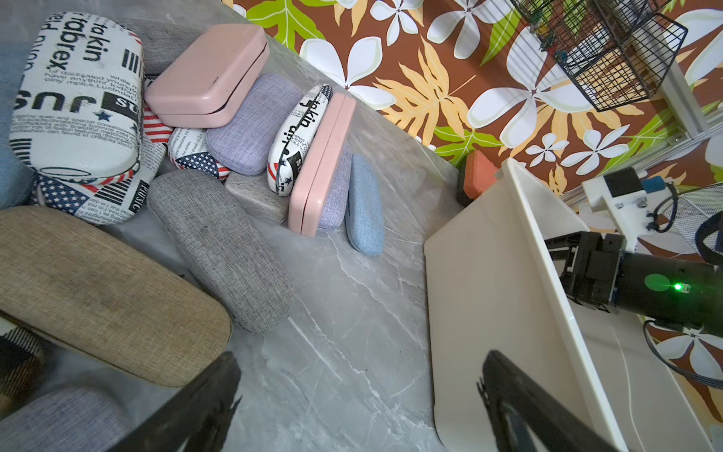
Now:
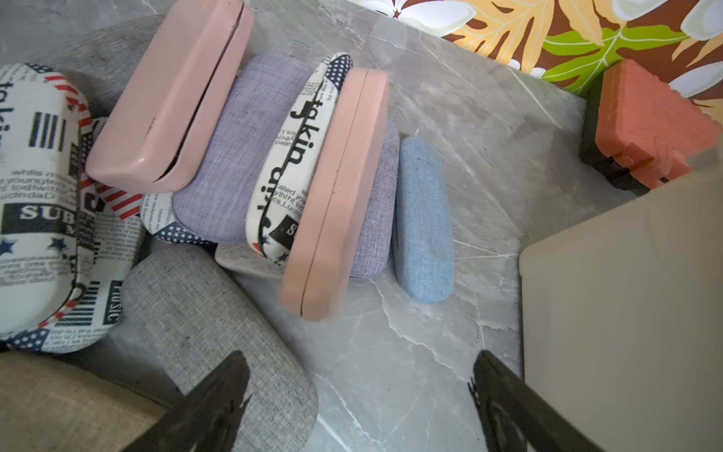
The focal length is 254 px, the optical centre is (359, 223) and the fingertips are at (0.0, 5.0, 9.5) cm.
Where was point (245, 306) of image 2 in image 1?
[249, 218]
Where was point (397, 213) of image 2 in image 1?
[350, 192]
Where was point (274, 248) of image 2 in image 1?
[287, 170]
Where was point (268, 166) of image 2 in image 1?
[287, 124]
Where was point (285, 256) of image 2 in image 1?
[291, 179]
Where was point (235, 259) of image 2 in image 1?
[241, 189]
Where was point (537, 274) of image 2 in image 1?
[438, 246]
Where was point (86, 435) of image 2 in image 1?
[122, 271]
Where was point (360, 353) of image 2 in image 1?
[321, 282]
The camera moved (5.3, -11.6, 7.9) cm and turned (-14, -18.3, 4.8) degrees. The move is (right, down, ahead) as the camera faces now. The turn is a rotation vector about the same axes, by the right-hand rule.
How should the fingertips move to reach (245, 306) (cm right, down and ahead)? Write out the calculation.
Match in image 1: (249, 218)
Lens distortion: small
Without the rotation = (249, 218) rotated by (14, 18.3, -4.8) degrees = (332, 163)
Parallax in y = 163 - 306 = -143 px
Pixels from centre = 163 - 223 = -60 px
Depth = (focal length · move down - pixels from centre · move ahead) / parallax = (254 · (-11.6) - (-60) · 7.9) / (-143) = (-2946.4 - (-474)) / (-143) = -2472.4 / (-143) = 17.3 cm
Right of the camera ≈ -7.8 cm
Down from the camera ≈ 5.3 cm
From the fingertips = (right, down, depth) - fingertips = (-7.8, 5.3, 17.3) - (0.0, 5.0, 9.5) = (-7.8, 0.3, 7.8) cm
Is that point where the fingertips would close? no
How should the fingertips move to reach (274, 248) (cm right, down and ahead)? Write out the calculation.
Match in image 1: (287, 170)
Lens distortion: small
Without the rotation = (287, 170) rotated by (14, 18.3, -4.8) degrees = (361, 107)
Parallax in y = 107 - 248 = -141 px
Pixels from centre = 107 - 223 = -116 px
Depth = (focal length · move down - pixels from centre · move ahead) / parallax = (254 · (-11.6) - (-116) · 7.9) / (-141) = (-2946.4 - (-916.4)) / (-141) = -2030 / (-141) = 14.4 cm
Right of the camera = (x - centre x) · depth / focal length = (274 - 359) · 14.4 / 254 = -4.8 cm
Down from the camera = (y - centre y) · depth / focal length = (248 - 223) · 14.4 / 254 = 1.4 cm
From the fingertips = (right, down, depth) - fingertips = (-4.8, 1.4, 14.4) - (0.0, 5.0, 9.5) = (-4.8, -3.6, 4.9) cm
Is that point where the fingertips would close? no
